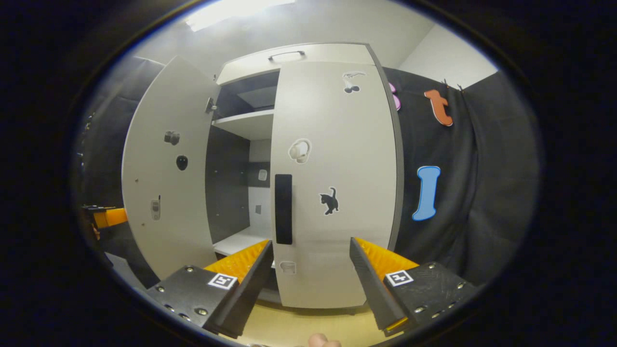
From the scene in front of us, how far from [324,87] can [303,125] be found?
0.409 feet

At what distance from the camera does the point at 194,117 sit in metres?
0.280

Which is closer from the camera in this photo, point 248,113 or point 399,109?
point 248,113

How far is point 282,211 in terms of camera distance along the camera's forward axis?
0.295 m

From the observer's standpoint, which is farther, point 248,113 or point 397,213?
point 248,113

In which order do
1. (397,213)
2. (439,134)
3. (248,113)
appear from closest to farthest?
(397,213) → (248,113) → (439,134)

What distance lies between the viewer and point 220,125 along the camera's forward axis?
0.401 meters

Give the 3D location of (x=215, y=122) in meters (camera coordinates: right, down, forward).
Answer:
(-0.287, -0.186, 0.380)

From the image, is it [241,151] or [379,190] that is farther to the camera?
[241,151]

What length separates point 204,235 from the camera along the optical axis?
33.7 cm

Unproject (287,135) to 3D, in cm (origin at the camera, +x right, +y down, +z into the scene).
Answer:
(-5.0, -10.3, 32.4)

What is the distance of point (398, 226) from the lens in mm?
281

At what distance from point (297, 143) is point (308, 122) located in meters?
0.059

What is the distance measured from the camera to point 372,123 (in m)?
0.293

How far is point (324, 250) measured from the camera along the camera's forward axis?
314mm

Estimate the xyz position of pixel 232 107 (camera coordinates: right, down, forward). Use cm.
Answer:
(-27.6, -28.0, 45.3)

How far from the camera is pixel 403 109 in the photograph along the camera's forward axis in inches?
23.42

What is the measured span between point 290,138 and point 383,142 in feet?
0.650

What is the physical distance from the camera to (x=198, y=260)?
284 millimetres

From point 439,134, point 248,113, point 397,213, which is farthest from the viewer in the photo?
point 439,134

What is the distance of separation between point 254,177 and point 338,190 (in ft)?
1.530

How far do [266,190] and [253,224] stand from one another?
20.2 centimetres

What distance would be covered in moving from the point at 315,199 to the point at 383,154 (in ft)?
0.580
